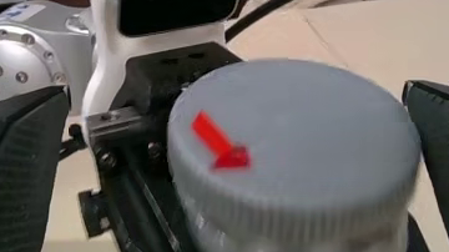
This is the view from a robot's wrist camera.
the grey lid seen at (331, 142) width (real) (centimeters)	4.5
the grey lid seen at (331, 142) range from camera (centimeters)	8.7
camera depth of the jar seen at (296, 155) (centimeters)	8.4
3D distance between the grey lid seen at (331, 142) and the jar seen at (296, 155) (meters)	0.007
